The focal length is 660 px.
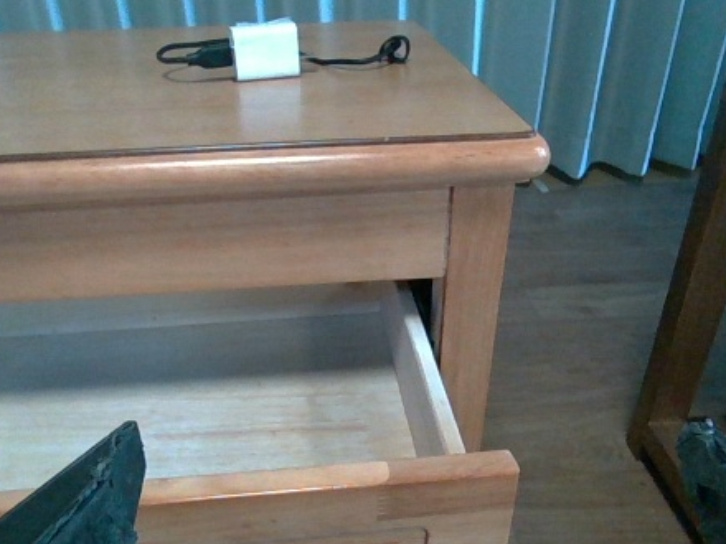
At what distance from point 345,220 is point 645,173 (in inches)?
56.43

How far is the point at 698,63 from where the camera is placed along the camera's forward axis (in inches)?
57.91

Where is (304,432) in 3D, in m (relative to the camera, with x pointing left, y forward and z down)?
(0.040, 0.449, 0.111)

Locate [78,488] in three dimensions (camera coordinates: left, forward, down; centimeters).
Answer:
(3.6, 8.2, 2.8)

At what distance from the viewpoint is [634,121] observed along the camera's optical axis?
1525mm

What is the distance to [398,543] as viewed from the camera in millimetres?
291

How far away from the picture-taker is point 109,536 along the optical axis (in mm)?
88

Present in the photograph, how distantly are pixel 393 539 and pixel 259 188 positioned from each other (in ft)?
0.62

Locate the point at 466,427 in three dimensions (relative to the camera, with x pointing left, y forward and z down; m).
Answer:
(-0.075, 0.475, 0.113)

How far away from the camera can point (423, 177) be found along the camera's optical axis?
1.188 feet

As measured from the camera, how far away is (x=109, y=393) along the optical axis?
1.600ft

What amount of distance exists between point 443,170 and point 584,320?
788 millimetres

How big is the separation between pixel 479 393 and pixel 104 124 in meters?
0.30

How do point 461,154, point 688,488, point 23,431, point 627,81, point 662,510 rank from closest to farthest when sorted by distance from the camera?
point 688,488, point 461,154, point 23,431, point 662,510, point 627,81

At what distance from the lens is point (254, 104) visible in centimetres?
42.2

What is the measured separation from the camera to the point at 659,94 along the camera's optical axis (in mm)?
1470

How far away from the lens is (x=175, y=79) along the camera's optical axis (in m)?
0.48

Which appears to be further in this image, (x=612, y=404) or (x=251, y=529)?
(x=612, y=404)

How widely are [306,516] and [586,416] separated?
2.263 ft

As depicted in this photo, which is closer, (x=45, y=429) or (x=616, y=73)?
(x=45, y=429)

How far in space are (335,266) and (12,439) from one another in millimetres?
262

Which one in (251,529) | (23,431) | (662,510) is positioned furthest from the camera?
(662,510)

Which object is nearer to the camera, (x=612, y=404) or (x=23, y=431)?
(x=23, y=431)
